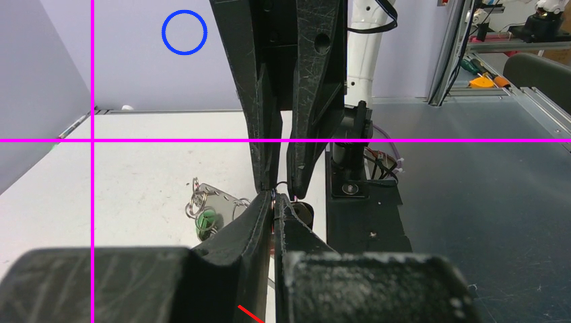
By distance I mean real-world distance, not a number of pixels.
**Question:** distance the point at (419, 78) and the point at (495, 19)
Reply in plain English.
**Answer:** The actual distance between the point at (419, 78) and the point at (495, 19) is close to 801 mm.

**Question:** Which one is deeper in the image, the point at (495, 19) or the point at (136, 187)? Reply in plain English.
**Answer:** For the point at (136, 187) versus the point at (495, 19), the deeper object is the point at (495, 19).

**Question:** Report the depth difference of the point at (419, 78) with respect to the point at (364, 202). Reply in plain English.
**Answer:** Measured from the camera, the point at (419, 78) sits behind the point at (364, 202) by 246 mm.

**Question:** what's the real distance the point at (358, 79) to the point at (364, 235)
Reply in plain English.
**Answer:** From the point at (358, 79) to the point at (364, 235) it is 262 mm.

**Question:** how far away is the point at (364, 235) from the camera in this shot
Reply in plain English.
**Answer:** The distance between the lens and the point at (364, 235) is 483 mm.

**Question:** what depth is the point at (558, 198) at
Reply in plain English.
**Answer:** The camera sees the point at (558, 198) at a depth of 515 mm.

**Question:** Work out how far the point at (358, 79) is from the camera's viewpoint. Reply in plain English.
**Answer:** The point at (358, 79) sits 494 mm from the camera.

